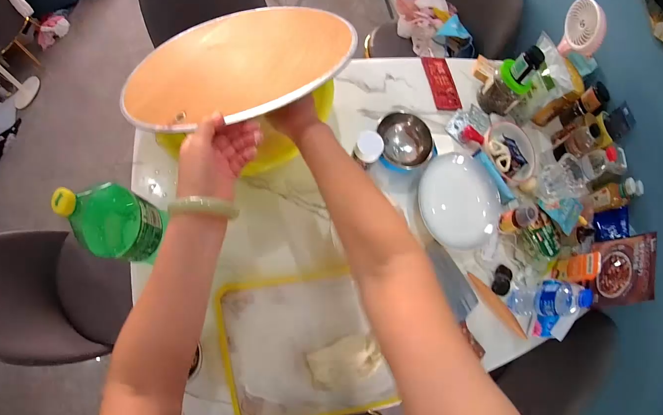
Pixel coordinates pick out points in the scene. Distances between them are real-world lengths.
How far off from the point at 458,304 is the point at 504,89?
1.649ft

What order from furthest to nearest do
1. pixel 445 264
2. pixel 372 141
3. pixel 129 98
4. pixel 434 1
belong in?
pixel 434 1, pixel 445 264, pixel 372 141, pixel 129 98

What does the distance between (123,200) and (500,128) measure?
2.524ft

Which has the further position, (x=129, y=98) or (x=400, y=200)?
(x=400, y=200)

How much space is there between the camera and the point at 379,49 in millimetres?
1109

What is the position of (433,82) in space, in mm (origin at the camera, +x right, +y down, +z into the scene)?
(269, -304, 692)

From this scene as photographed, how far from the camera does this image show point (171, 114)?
1.097 feet

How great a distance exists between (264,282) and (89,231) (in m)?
0.316

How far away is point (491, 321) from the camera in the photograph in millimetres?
565

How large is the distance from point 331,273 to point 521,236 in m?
0.457

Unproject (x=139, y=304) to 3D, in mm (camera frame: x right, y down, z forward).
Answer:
(-186, 104, 249)

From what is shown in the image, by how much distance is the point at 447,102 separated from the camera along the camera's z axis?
2.243 ft

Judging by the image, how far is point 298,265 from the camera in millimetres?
550

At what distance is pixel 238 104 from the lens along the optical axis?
0.334 metres

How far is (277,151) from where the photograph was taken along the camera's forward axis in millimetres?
584

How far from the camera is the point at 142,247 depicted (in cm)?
35.4

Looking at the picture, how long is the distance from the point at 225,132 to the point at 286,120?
0.102 metres

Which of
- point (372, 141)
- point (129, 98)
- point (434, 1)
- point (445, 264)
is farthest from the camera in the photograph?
point (434, 1)

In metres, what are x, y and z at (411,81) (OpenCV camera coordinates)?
(0.210, -0.303, 0.692)

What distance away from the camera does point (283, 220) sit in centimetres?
58.2

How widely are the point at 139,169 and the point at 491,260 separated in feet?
2.660

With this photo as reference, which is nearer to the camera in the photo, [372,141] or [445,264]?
[372,141]

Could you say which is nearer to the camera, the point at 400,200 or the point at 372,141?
the point at 372,141
